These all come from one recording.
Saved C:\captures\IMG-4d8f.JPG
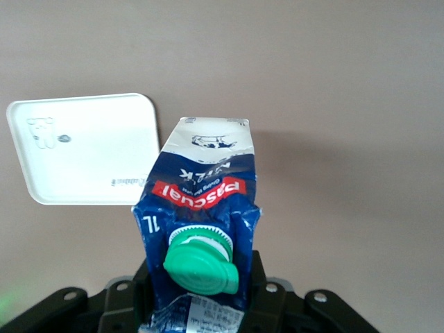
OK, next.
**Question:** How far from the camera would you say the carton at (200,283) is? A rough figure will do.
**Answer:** Approximately 121 mm

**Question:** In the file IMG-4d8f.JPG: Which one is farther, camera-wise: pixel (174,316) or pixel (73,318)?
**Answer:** Pixel (174,316)

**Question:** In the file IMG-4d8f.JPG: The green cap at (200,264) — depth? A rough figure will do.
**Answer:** Approximately 116 mm

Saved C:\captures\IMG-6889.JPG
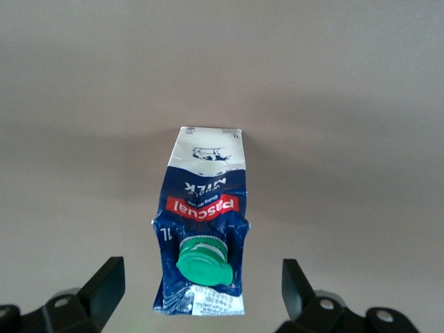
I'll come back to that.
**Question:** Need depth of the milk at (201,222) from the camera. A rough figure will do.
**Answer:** Approximately 175 mm

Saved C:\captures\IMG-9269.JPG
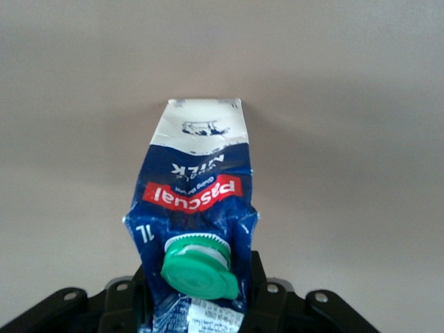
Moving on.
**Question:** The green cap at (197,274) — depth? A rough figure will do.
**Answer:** Approximately 116 mm

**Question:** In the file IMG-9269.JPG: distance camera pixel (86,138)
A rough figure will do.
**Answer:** Approximately 297 mm

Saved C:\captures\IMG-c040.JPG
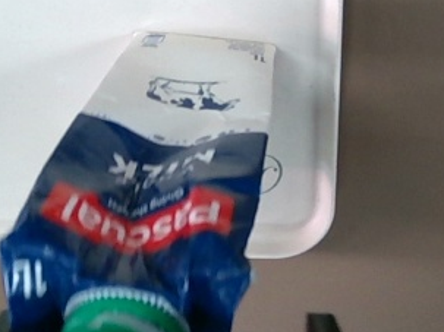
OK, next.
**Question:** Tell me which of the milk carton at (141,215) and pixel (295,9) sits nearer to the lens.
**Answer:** The milk carton at (141,215)

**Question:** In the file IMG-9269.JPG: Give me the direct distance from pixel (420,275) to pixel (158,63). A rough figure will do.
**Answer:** Approximately 466 mm

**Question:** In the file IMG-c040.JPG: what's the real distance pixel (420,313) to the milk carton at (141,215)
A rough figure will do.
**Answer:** Approximately 280 mm

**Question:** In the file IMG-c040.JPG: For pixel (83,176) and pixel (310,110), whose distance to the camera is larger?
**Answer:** Pixel (310,110)

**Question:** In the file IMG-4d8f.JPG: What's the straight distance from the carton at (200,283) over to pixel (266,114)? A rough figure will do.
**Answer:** Approximately 390 mm

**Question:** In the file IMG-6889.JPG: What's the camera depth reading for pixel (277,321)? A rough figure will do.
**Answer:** Approximately 487 mm

